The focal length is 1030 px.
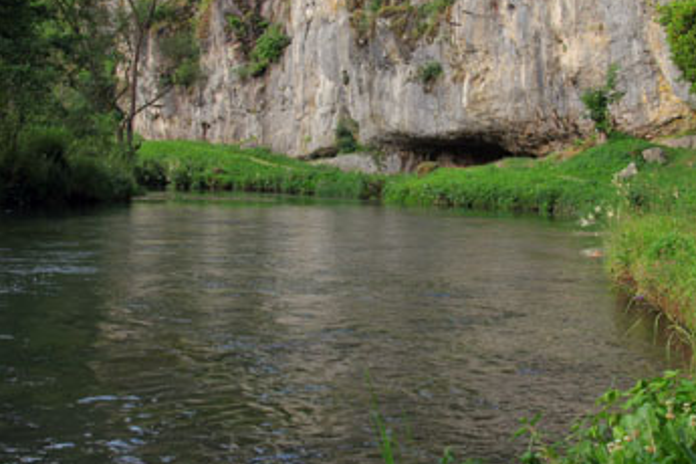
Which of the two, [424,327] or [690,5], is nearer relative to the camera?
[424,327]

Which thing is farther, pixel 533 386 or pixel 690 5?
pixel 690 5

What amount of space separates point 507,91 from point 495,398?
1404 inches

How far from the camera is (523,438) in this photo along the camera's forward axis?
19.4 feet

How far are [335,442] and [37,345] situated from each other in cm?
380

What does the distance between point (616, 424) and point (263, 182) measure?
4218 cm

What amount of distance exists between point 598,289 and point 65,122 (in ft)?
75.7

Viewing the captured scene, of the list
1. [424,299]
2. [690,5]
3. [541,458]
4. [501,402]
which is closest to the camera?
[541,458]

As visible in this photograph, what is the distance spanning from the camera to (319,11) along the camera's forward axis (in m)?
50.9

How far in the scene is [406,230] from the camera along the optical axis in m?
23.1

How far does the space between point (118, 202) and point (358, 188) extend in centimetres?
1318

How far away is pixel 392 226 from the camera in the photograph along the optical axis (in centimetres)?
2441

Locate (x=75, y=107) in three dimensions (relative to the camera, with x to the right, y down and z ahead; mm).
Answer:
(-8541, -3925, 33062)

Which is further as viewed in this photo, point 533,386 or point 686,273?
point 686,273

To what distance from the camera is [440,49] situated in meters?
44.1

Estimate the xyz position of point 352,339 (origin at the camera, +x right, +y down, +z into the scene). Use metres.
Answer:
(0.05, 0.98, 9.35)

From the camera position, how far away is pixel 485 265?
15.7 meters

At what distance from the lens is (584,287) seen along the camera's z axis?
12.9 meters

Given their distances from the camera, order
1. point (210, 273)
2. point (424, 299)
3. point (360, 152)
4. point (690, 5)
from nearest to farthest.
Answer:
point (424, 299)
point (210, 273)
point (690, 5)
point (360, 152)

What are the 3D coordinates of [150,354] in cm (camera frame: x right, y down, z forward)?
(-162, 100, 861)

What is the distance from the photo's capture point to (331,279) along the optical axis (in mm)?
13969

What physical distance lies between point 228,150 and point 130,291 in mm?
42583

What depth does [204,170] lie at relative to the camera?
153 feet
